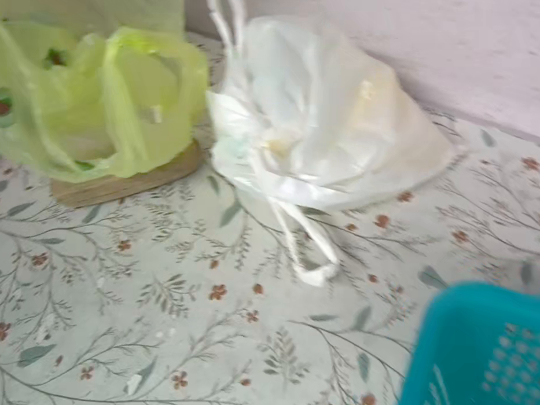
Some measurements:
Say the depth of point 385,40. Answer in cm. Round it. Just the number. 52
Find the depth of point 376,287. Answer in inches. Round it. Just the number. 14
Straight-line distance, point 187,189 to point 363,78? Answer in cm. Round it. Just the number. 24
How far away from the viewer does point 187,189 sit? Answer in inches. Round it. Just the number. 20
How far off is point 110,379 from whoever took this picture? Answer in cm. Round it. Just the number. 37
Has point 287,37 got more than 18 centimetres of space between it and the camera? yes
